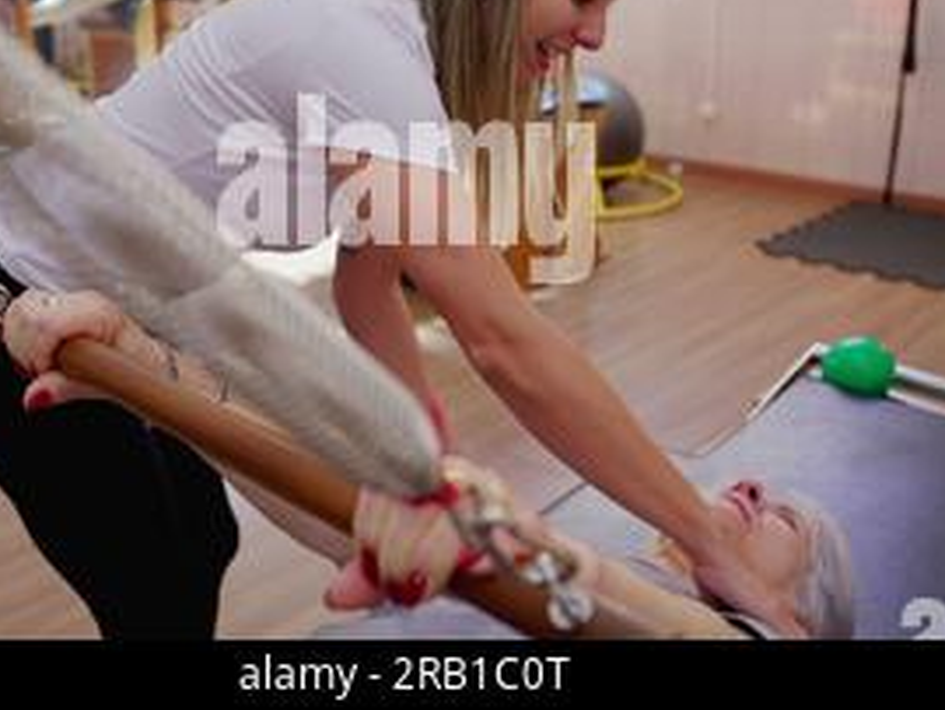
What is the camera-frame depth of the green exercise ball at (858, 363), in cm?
211.5
